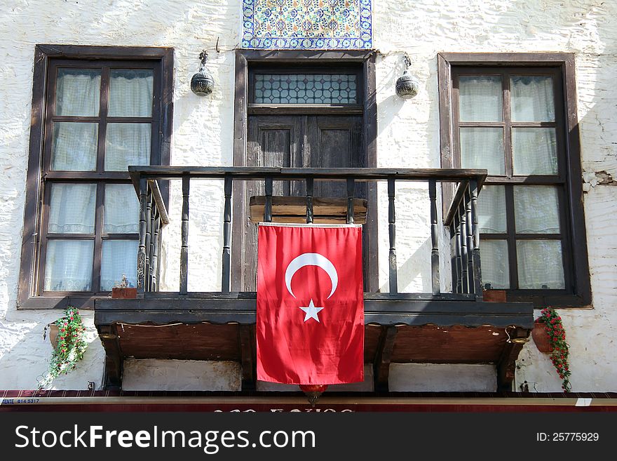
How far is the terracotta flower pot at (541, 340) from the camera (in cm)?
773.8
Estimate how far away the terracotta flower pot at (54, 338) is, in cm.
759.8
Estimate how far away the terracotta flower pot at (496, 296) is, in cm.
701.6
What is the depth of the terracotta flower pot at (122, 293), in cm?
695.3
